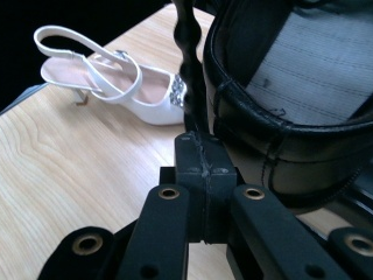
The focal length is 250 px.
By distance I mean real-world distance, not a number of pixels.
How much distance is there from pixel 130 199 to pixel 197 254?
0.09 metres

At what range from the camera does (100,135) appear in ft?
1.09

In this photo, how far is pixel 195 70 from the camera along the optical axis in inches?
6.42

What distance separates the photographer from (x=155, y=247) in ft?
0.17

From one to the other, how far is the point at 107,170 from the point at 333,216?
246 millimetres

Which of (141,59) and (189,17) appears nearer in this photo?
(189,17)

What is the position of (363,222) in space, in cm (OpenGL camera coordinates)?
(16.7, -7.8, -24.7)

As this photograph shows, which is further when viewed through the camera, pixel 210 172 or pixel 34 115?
pixel 34 115

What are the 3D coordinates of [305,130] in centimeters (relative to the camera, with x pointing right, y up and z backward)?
(3.6, 0.3, -7.8)

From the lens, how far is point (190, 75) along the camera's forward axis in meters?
0.17

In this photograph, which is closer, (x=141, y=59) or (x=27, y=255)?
(x=27, y=255)

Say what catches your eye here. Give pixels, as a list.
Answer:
- case (296, 142)
- black beaded cord (189, 57)
- grey insole (302, 87)

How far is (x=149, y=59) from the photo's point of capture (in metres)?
0.41

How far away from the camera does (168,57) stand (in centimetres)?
40.2

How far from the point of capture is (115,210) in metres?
0.27

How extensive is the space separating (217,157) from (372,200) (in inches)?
9.58

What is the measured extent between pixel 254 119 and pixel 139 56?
1.200 feet

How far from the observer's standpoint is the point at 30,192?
296 mm
